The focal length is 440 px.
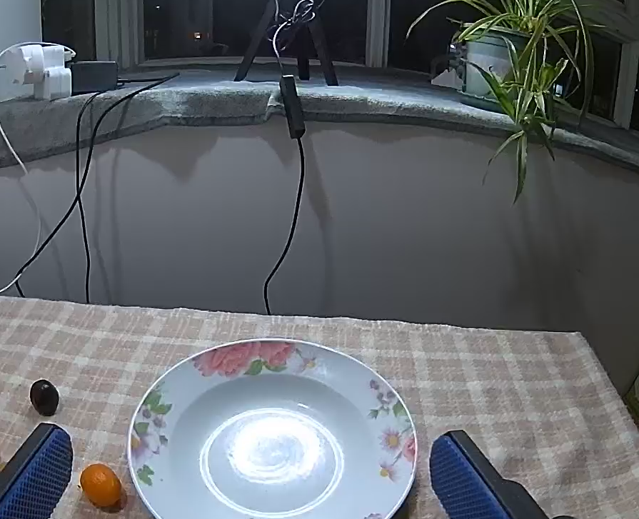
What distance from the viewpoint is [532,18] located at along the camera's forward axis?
42.8 centimetres

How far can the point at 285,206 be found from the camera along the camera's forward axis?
0.525 meters

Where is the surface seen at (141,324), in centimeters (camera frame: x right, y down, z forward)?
(-16.4, 5.9, 38.1)

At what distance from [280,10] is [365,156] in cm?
21.5

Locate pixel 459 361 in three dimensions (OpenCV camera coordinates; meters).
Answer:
(0.129, 0.089, 0.379)

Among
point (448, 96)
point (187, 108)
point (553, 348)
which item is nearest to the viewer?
point (553, 348)

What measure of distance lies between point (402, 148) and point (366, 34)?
81.1cm

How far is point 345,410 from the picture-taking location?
294mm

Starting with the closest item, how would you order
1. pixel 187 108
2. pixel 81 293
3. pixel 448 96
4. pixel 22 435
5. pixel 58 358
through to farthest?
pixel 22 435 → pixel 58 358 → pixel 187 108 → pixel 81 293 → pixel 448 96

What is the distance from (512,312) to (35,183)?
692 mm

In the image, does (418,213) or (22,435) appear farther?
(418,213)

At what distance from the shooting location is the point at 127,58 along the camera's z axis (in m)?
1.079

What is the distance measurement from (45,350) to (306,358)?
0.763 feet

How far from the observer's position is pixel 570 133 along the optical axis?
1.604 feet

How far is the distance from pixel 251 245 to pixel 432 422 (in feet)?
1.061

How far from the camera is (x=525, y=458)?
28.0cm

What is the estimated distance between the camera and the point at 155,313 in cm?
40.3

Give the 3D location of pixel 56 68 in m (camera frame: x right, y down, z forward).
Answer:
(-0.309, -0.248, 0.434)

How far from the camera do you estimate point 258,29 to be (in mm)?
520

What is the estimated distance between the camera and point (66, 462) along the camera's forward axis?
0.292 feet

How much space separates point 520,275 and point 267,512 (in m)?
0.493

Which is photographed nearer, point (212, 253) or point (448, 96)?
point (212, 253)

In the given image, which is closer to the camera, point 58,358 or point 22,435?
point 22,435
